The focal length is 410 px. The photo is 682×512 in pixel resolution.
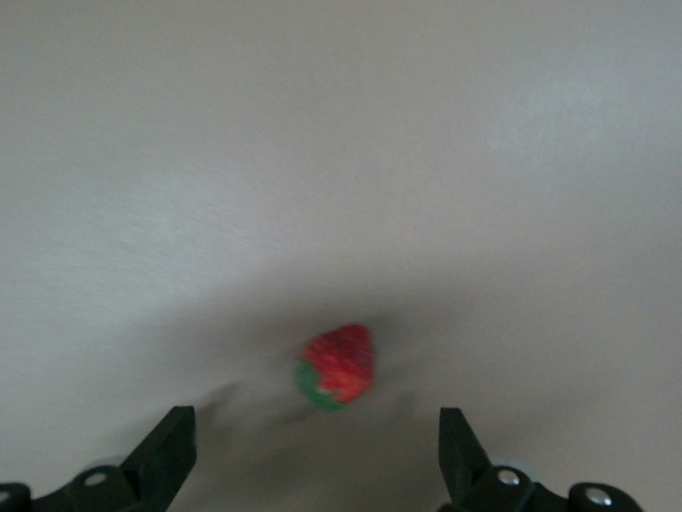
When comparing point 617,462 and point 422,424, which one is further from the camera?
point 617,462

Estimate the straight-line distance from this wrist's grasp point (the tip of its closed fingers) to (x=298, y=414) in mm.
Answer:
24

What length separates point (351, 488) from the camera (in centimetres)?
18.8

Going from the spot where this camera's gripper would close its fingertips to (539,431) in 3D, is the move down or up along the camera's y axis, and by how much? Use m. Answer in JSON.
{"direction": "down", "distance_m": 0.025}

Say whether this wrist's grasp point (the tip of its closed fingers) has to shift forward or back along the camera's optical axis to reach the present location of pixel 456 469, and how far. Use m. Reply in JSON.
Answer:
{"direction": "back", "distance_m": 0.039}

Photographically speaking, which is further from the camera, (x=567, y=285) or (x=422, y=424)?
(x=567, y=285)

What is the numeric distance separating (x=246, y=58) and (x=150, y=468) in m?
0.170

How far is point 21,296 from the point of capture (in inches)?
6.48

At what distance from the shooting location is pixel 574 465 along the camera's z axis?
0.700ft

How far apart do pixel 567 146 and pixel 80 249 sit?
0.245 m

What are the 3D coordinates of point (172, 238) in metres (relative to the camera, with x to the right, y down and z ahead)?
(-0.075, -0.010, 0.178)

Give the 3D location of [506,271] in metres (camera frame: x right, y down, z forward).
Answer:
(0.083, 0.006, 0.212)

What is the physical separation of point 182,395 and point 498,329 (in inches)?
6.00

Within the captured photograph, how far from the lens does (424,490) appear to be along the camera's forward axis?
19.5cm

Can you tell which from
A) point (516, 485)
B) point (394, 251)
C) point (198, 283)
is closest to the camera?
point (516, 485)

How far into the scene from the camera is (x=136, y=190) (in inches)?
6.95

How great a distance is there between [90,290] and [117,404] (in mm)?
49

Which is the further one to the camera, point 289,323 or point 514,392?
point 514,392

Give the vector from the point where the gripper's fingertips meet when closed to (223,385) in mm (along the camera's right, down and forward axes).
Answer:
(-42, -8, 15)

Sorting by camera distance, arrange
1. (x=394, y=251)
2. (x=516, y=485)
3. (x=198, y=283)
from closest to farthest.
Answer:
(x=516, y=485)
(x=198, y=283)
(x=394, y=251)

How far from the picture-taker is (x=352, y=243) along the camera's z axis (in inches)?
7.70

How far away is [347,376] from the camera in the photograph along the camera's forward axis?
0.172m

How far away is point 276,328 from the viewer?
0.185 meters

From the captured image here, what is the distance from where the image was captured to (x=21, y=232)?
16.6 cm

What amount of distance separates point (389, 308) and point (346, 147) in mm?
80

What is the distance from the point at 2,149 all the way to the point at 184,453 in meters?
0.142

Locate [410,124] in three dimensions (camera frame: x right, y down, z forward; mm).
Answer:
(33, -68, 206)
